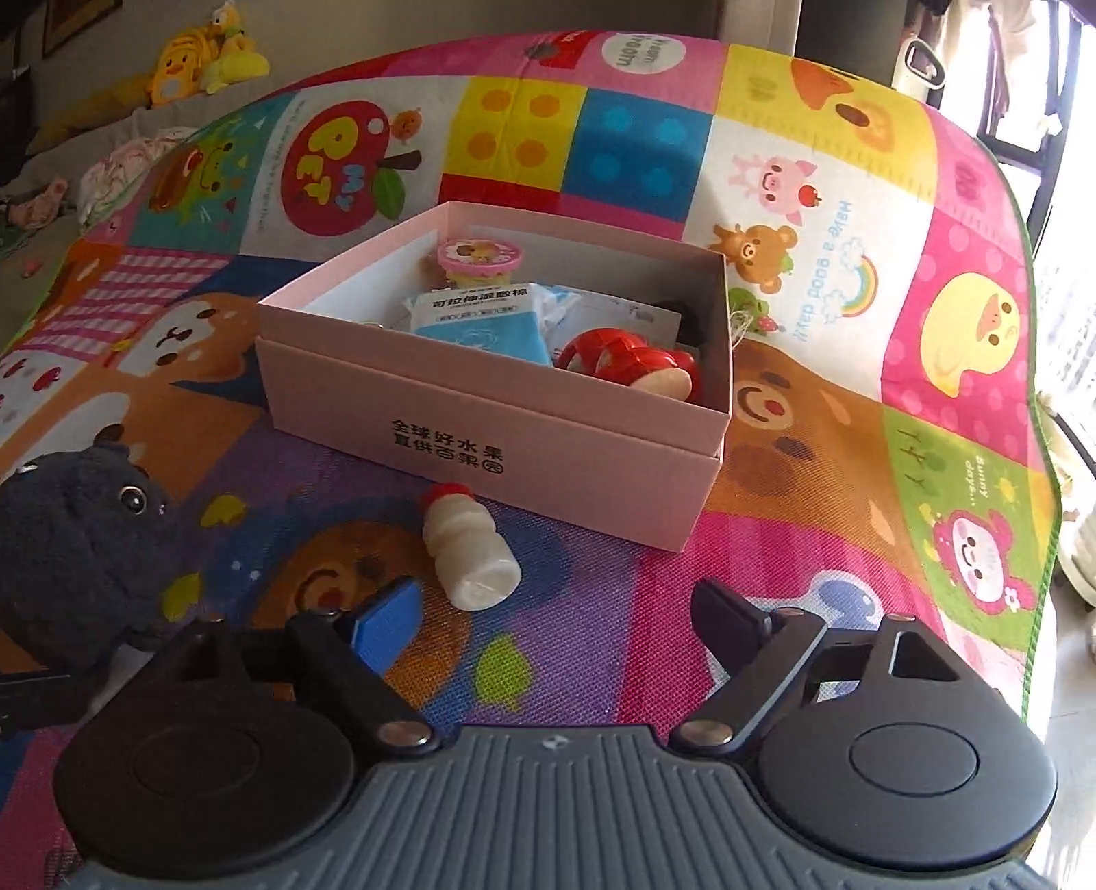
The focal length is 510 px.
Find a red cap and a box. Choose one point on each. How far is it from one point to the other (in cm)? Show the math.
Red cap: at (445, 492), depth ≈ 18.9 cm
Box: at (494, 438), depth ≈ 19.0 cm
Gap across the image ≈ 2.7 cm
Depth gap = 19.0 − 18.9 = 0.1 cm
Distance = √(gap across the image² + depth gap²) = √(2.7² + 0.1²) = 2.7 cm
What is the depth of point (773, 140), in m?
0.32
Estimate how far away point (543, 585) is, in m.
0.19
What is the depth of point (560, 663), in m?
0.16
